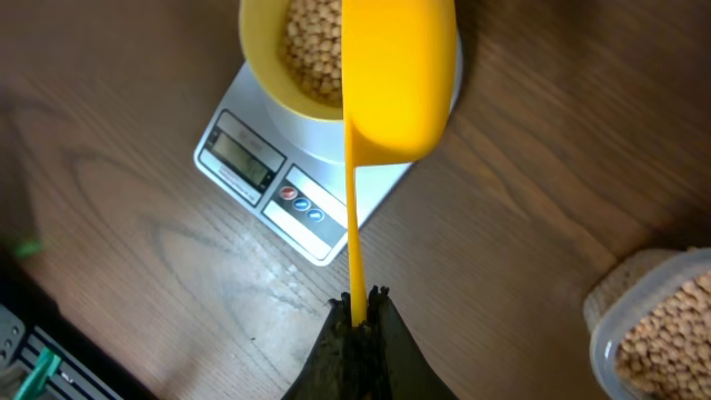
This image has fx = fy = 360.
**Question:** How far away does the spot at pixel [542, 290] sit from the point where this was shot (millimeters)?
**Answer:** 288

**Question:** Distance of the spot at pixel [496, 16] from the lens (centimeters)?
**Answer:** 26.3

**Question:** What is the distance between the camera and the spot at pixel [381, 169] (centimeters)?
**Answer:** 27.4

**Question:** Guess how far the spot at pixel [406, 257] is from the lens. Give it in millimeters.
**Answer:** 306

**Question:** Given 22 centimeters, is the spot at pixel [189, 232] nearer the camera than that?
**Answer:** No

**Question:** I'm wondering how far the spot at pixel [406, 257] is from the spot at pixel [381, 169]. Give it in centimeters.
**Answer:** 8.2

